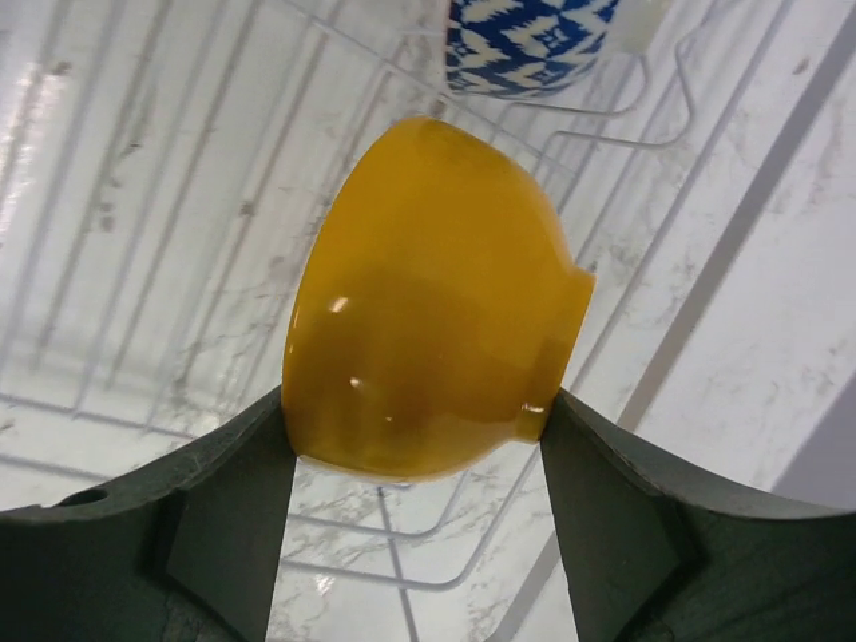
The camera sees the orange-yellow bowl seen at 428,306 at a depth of 0.114m.
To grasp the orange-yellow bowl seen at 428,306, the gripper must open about 0.066m.
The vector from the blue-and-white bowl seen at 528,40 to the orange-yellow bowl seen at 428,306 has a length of 0.092m.
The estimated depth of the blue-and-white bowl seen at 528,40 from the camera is 0.152m.
